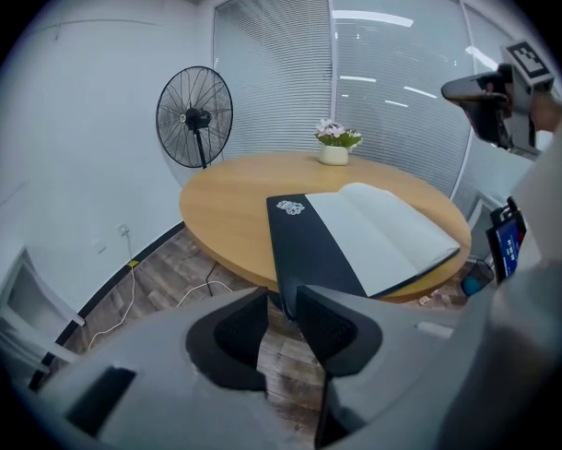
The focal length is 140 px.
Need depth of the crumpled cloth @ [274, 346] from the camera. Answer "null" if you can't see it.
null
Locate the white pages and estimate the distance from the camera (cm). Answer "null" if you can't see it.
[382, 230], 16.9 cm
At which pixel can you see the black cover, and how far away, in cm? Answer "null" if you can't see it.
[304, 244], 15.4 cm
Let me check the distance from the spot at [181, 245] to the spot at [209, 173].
115.6 cm
